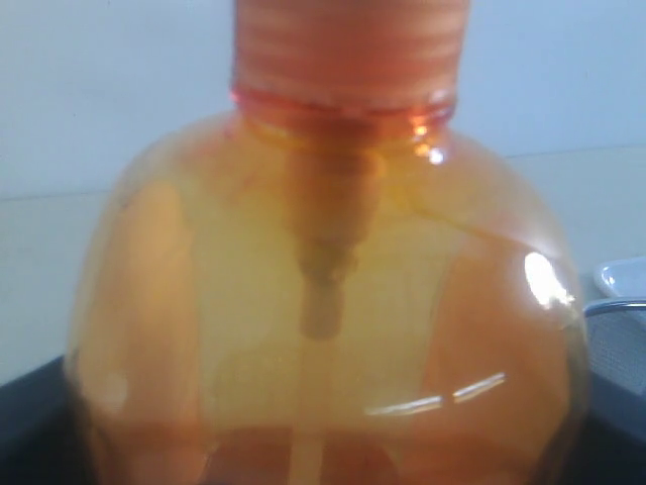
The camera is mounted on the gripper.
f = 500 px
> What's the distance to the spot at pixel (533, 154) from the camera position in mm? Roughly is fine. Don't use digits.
six hundred thirty millimetres
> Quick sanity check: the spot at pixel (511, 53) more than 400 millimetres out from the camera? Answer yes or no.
yes
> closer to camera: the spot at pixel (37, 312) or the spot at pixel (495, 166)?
the spot at pixel (37, 312)
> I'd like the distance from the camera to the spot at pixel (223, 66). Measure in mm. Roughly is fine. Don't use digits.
four hundred sixty-one millimetres
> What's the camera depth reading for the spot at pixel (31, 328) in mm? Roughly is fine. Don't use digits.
three hundred thirty-eight millimetres
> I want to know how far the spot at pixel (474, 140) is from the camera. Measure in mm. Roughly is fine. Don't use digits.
five hundred ninety-five millimetres
